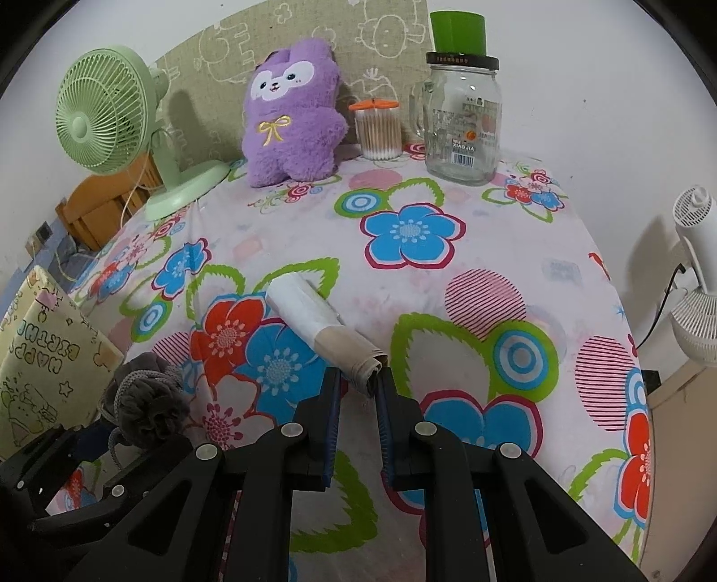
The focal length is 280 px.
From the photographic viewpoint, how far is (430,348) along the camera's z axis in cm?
14.4

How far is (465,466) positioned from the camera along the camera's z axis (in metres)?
0.060

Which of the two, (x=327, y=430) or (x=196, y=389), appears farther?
(x=196, y=389)

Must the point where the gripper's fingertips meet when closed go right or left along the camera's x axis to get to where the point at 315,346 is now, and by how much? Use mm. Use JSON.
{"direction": "left", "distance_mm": 22}

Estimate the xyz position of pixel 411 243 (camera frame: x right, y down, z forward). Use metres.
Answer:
(0.041, -0.047, 0.200)

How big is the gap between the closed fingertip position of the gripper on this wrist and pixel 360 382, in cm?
0.8

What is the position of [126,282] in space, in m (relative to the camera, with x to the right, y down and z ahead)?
(-0.274, -0.029, 0.242)

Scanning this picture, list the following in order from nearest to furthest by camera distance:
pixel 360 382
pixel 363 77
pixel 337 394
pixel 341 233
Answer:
pixel 337 394, pixel 360 382, pixel 341 233, pixel 363 77

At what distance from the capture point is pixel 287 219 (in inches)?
9.80

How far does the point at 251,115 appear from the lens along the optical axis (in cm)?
26.5

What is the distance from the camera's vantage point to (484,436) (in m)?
0.109

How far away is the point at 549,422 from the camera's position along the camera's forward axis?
0.105 m

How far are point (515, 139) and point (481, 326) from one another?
0.340 metres

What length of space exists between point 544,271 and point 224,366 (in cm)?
22.7

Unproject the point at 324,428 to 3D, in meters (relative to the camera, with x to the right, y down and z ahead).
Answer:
(-0.010, 0.038, 0.080)

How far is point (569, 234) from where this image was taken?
0.188m

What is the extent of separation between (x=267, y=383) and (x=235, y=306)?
7.0 centimetres

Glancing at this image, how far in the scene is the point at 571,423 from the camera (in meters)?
0.101

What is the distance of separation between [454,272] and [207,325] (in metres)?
0.176

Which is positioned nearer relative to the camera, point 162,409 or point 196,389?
point 162,409

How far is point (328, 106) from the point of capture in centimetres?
26.2

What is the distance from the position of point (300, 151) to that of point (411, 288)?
21.4cm

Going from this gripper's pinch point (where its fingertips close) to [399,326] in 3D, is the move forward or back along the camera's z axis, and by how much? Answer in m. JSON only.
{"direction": "forward", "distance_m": 0.027}

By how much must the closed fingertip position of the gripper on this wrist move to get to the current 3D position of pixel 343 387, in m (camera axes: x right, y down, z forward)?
(-0.008, 0.005, 0.007)

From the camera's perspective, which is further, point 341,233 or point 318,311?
point 341,233

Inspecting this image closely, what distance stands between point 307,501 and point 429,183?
11.32 inches

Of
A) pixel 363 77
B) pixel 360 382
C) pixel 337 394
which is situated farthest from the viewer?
pixel 363 77
